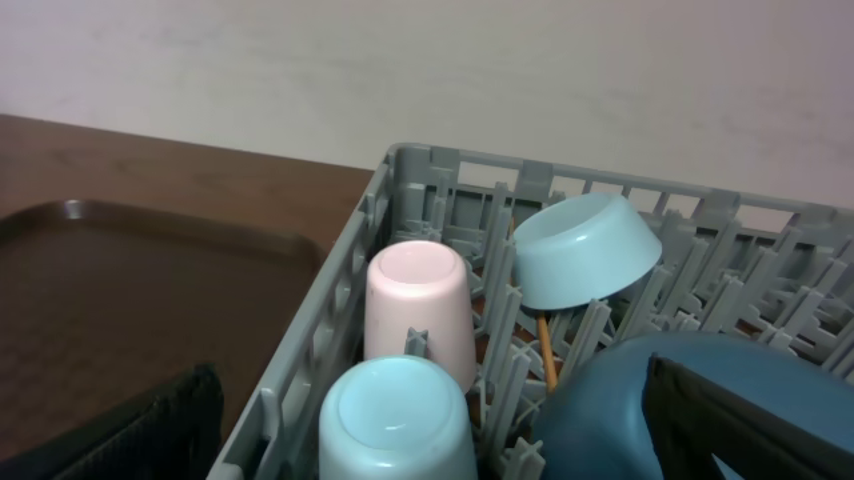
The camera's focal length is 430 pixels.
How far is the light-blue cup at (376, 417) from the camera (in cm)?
16.1
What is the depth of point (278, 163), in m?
0.609
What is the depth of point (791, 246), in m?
0.439
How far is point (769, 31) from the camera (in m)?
0.482
